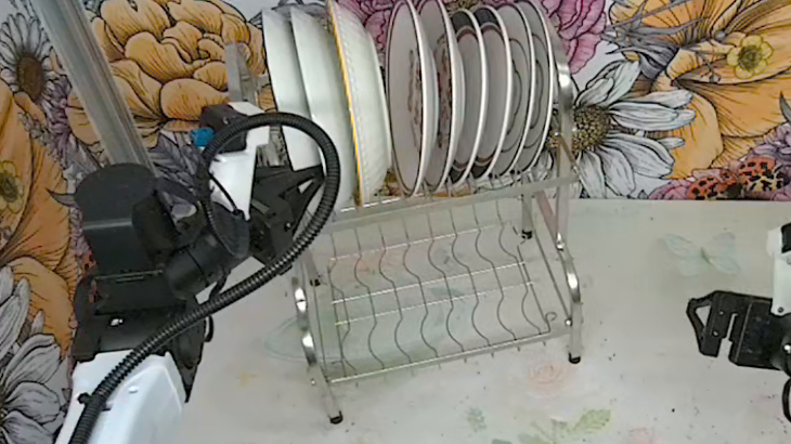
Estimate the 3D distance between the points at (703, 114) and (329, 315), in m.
0.58
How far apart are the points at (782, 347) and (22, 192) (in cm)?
85.3
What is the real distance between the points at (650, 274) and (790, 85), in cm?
31.9
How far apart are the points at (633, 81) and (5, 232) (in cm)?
78.2
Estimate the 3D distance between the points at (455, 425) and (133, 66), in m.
0.63
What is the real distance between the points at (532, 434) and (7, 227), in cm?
64.3
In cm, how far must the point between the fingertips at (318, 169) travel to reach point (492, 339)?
34.6
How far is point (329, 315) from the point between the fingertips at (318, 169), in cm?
34.8
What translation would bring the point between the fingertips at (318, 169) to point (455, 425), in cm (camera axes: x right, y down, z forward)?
11.2, 28.0, 23.0
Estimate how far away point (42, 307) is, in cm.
98.5
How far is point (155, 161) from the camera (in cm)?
121.3
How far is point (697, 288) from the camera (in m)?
1.11
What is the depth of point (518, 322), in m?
1.04
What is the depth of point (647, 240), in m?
1.22
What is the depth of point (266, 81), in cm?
71.1
